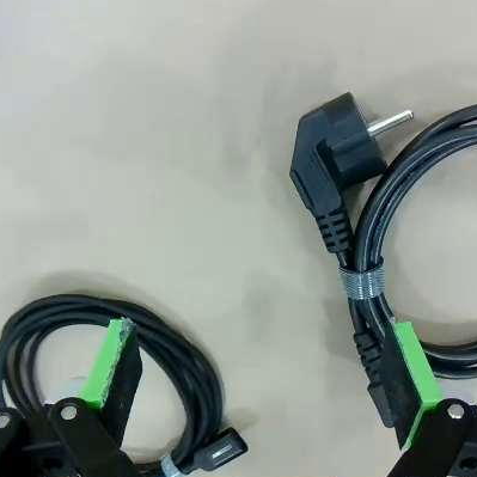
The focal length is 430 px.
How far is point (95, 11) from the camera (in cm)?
17.1
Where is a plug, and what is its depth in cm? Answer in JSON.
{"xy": [335, 156], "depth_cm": 15.9}
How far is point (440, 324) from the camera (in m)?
0.216
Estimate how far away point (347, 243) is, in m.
0.181
